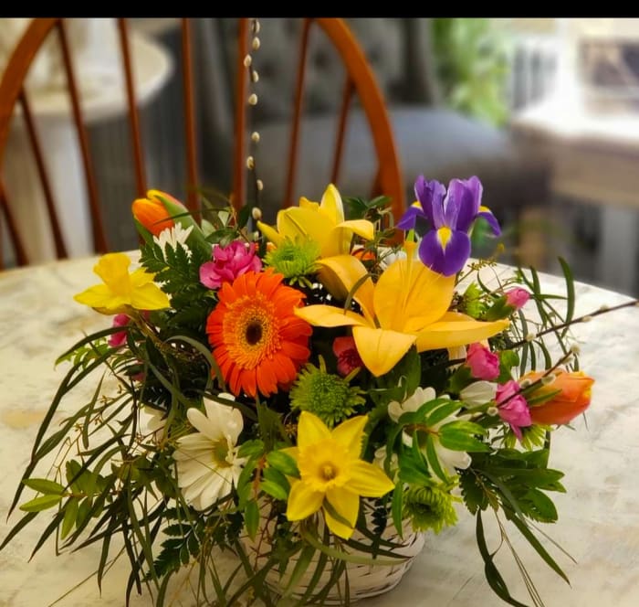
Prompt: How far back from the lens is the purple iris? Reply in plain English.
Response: The scene depth at the purple iris is 1.23 m.

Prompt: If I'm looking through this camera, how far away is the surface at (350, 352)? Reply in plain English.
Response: Judging by eye, the surface at (350, 352) is 1.23 m from the camera.

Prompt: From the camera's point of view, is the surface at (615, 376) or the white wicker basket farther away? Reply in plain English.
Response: Of the two, the white wicker basket and the surface at (615, 376), the farther is the surface at (615, 376).

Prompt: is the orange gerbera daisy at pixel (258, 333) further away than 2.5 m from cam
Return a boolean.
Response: False

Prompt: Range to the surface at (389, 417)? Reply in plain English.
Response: The picture puts the surface at (389, 417) at a depth of 1.21 m.

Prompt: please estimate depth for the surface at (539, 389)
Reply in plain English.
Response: Relative to the camera, the surface at (539, 389) sits at a depth of 1.23 m.

